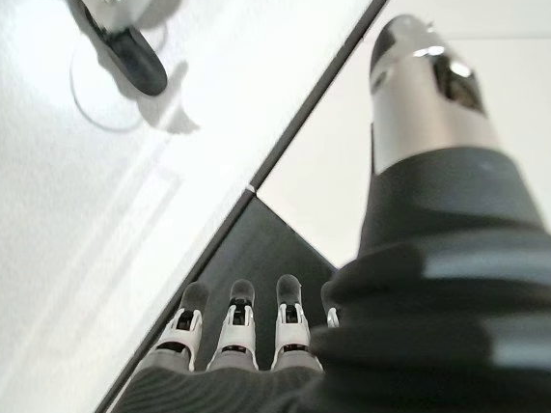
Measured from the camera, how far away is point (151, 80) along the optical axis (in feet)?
1.835

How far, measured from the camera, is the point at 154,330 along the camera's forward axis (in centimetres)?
73.9

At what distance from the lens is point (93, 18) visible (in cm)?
49.7

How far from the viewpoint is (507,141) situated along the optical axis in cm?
38.2

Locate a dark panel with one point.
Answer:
(247, 250)

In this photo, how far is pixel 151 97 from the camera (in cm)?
57.9

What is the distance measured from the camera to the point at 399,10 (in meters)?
0.602

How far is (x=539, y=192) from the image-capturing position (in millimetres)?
338
